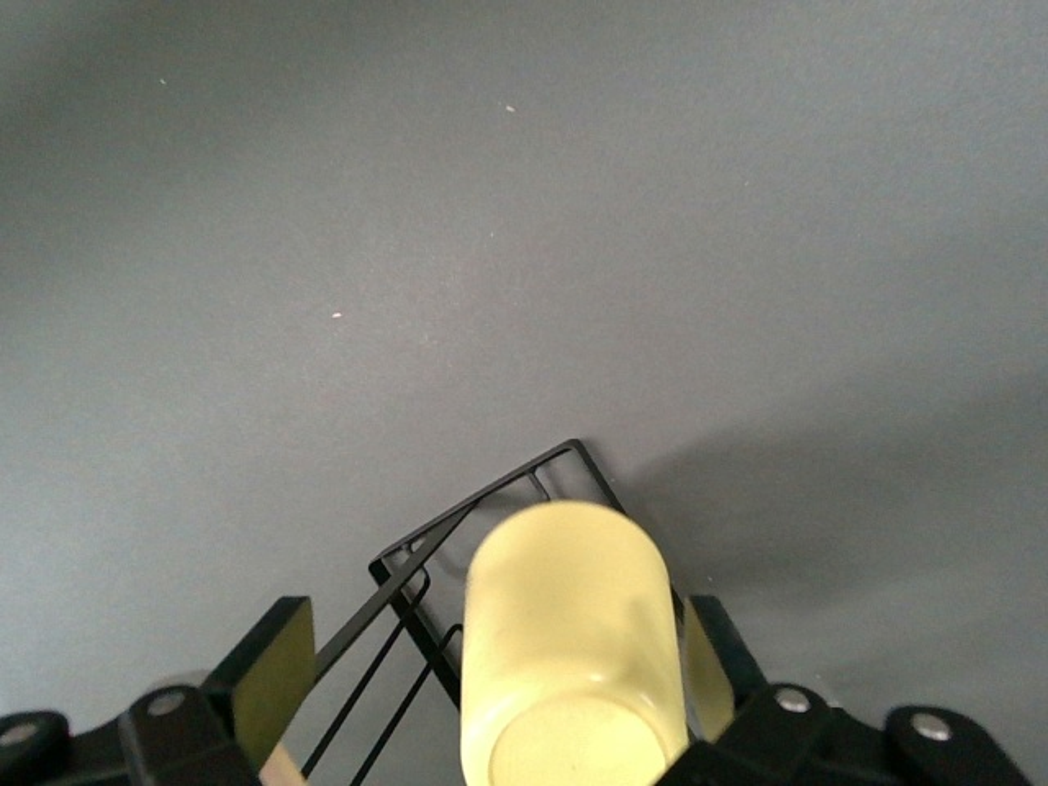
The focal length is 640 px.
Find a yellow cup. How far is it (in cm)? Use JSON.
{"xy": [573, 695], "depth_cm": 15.4}
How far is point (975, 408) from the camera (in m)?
0.262
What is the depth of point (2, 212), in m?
0.359
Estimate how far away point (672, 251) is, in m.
0.279
